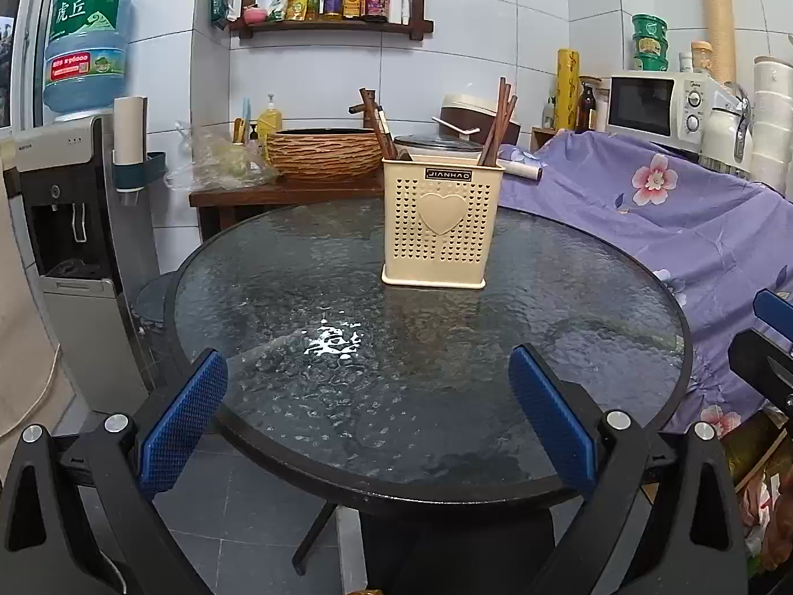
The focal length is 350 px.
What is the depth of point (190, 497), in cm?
69.4
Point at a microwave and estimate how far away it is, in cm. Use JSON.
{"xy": [648, 105], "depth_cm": 80.6}
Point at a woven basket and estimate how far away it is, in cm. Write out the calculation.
Location: (317, 155)
Endpoints: (323, 129), (325, 181)
Apparent size = sqrt((325 - 323)^2 + (181 - 129)^2) = 52 px
Physical size ≈ 14.6 cm
Depth = focal length * physical size / apparent size = 350 * 14.6 / 52 = 98.3 cm
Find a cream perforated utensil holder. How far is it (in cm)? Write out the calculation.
Location: (441, 209)
Endpoints: (385, 218), (493, 226)
Apparent size = sqrt((493 - 385)^2 + (226 - 218)^2) = 108 px
Physical size ≈ 13.1 cm
Depth = focal length * physical size / apparent size = 350 * 13.1 / 108 = 42.5 cm
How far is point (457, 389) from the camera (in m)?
0.275
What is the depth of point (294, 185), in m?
0.976
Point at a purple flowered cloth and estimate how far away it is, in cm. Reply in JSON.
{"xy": [648, 201], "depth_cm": 73.9}
